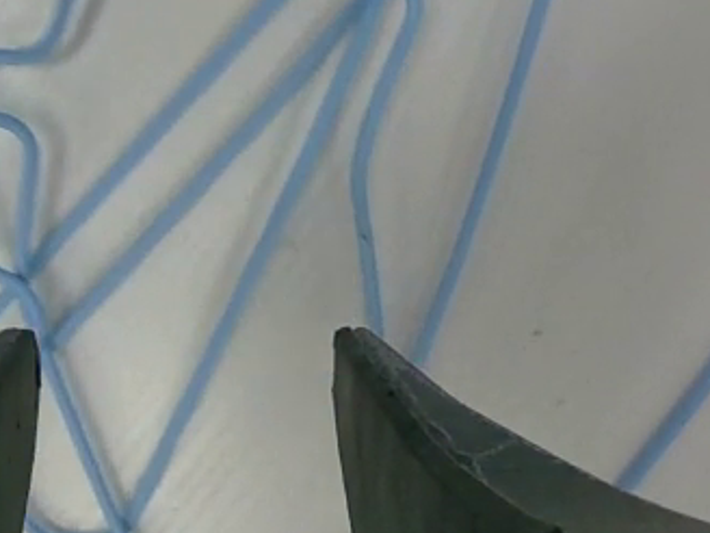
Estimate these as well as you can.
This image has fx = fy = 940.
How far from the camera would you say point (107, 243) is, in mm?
239

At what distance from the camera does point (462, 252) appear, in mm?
253

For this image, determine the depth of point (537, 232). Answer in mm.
254

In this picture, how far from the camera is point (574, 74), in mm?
247

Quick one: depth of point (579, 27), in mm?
244

